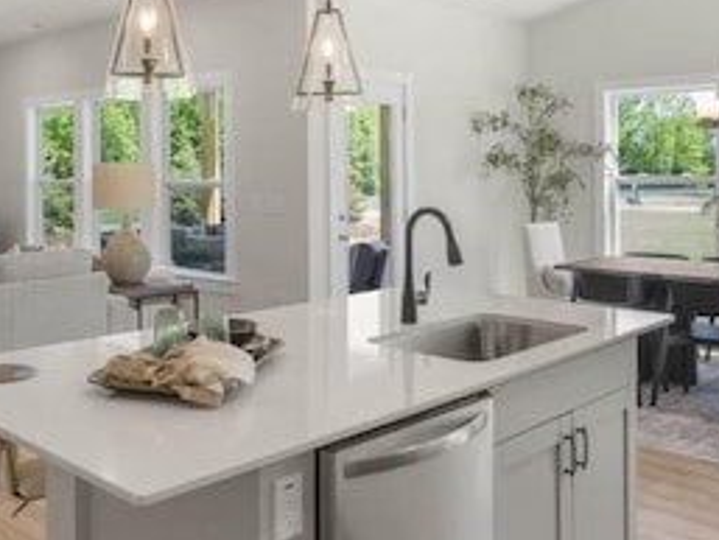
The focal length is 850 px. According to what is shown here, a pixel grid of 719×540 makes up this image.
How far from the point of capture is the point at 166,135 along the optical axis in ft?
21.3

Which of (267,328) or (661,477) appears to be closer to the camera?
(267,328)

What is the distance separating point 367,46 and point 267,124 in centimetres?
98

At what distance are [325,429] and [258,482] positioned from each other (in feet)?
0.54

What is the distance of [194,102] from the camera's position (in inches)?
253

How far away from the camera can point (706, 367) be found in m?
6.33

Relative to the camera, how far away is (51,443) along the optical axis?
61.0 inches

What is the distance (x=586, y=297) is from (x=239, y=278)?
7.48 ft

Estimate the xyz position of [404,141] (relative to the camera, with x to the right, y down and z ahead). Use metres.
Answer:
(0.31, -0.97, 6.36)

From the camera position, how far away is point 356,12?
587cm

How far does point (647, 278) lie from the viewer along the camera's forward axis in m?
5.41

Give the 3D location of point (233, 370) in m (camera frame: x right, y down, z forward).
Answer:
(-0.28, 0.22, 1.89)

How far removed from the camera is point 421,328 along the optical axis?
9.02 feet

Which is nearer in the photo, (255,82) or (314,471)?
(314,471)

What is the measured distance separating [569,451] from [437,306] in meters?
0.80

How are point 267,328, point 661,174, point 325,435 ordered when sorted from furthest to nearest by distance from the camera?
point 661,174 > point 267,328 > point 325,435

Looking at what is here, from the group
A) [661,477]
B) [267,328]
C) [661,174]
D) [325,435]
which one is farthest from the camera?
[661,174]

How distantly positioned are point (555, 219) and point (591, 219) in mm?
294

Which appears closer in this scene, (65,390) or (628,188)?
(65,390)

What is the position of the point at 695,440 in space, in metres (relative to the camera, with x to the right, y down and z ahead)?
(1.63, 0.82, 4.65)

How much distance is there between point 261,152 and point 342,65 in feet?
9.93

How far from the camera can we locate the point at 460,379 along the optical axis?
2135 mm

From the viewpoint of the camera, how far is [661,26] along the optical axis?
7111mm
